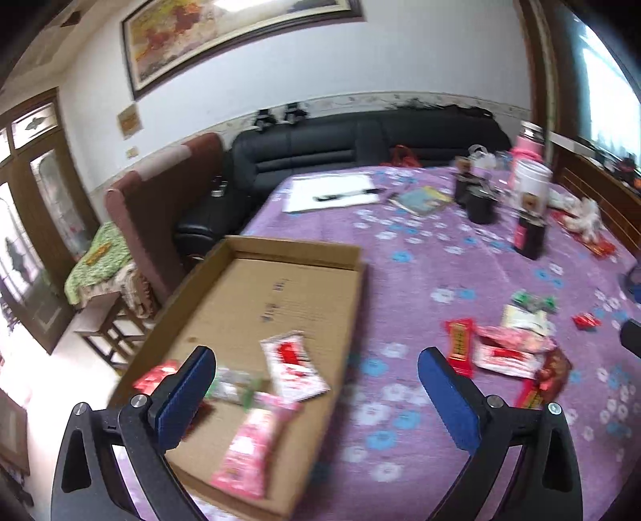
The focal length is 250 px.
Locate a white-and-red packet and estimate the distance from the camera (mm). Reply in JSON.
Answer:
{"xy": [292, 370], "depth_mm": 209}

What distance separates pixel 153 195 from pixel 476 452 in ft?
4.464

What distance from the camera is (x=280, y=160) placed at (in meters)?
1.353

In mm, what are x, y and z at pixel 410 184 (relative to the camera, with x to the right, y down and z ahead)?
(215, -211, 505)

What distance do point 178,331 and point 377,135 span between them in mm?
1373

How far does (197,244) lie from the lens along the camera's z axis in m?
1.174

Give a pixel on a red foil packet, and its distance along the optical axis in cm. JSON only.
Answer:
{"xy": [156, 372], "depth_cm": 18.6}

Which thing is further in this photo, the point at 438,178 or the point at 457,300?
the point at 438,178

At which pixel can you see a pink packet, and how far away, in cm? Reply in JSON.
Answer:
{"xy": [248, 449], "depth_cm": 15.0}

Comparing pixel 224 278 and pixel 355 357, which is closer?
pixel 355 357

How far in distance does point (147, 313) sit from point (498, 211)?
1.740m

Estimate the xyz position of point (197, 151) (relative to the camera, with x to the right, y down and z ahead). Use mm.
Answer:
(-753, -791, 1278)

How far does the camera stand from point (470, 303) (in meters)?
0.245

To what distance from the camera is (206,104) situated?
1.364 m

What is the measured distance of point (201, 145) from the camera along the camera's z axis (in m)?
1.317

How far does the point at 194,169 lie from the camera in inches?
49.83

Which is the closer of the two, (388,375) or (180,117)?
(388,375)

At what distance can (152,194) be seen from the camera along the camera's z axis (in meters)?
0.981

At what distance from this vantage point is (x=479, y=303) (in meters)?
0.241

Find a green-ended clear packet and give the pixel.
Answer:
(232,387)

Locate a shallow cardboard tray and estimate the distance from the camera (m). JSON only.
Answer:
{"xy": [296, 251], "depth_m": 0.328}

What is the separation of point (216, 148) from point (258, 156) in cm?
39.1
